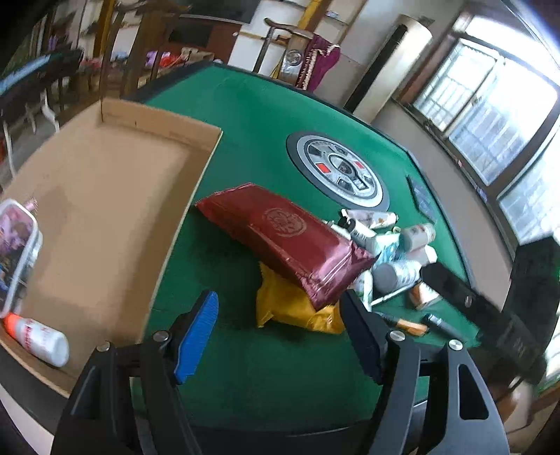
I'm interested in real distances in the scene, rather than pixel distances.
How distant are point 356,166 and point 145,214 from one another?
0.399 m

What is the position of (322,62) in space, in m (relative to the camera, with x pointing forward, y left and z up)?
(0.939, -0.256, 1.016)

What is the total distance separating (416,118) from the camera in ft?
4.576

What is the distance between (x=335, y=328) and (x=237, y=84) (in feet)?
1.931

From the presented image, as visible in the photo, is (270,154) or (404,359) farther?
(270,154)

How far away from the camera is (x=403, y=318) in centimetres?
23.8

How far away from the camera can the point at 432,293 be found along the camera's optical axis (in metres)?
0.259

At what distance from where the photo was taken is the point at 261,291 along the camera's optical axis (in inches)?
6.93

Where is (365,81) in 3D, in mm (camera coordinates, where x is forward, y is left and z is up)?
(1479, -796, 1421)

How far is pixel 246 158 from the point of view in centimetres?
29.1

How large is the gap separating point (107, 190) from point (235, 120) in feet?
0.844

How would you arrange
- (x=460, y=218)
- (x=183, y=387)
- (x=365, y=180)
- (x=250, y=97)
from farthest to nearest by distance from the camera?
1. (x=460, y=218)
2. (x=250, y=97)
3. (x=365, y=180)
4. (x=183, y=387)

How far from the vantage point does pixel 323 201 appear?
0.303m

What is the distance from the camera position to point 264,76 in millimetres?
593

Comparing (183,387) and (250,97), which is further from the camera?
(250,97)

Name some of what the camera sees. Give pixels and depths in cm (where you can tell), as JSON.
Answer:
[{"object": "cardboard box", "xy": [116, 196], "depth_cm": 17.3}, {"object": "clear-lidded tub", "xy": [18, 249]}, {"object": "yellow packet", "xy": [291, 308], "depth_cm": 16.5}, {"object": "green counter", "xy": [266, 116], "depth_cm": 40.0}, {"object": "red pouch", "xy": [284, 242], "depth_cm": 17.1}, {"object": "white bottle", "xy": [39, 338]}]

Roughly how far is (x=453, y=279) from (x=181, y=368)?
16.3 cm

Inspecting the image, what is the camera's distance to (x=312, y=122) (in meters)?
0.470
